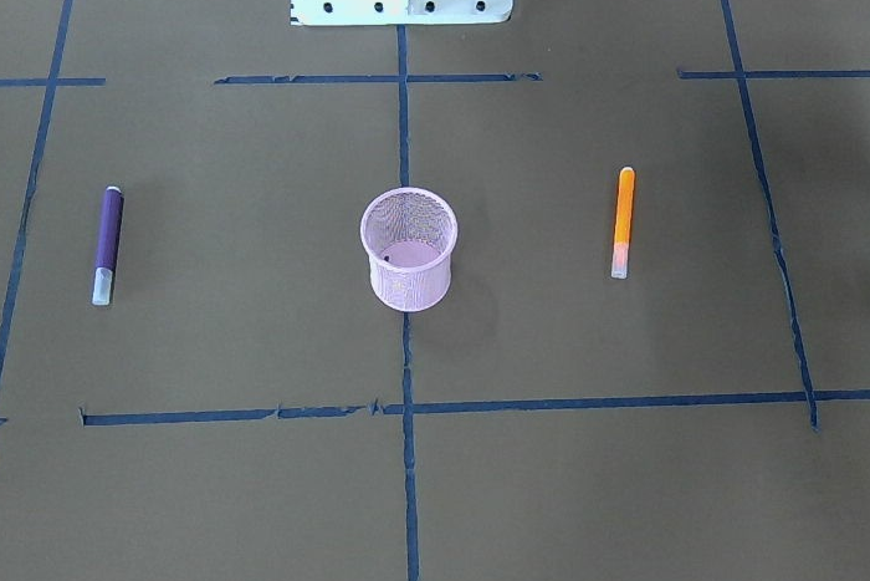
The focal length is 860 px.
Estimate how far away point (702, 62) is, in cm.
102.4
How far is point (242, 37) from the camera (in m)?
1.01
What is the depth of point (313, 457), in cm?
81.2
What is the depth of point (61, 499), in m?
0.79
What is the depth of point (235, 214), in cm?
91.8
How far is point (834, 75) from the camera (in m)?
1.02
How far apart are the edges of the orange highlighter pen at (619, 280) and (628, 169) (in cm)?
13.2
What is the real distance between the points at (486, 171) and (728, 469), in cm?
40.5
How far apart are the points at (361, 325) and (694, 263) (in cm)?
35.9
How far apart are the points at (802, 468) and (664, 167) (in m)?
0.36
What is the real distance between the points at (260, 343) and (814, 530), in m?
0.56
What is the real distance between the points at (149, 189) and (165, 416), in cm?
25.8
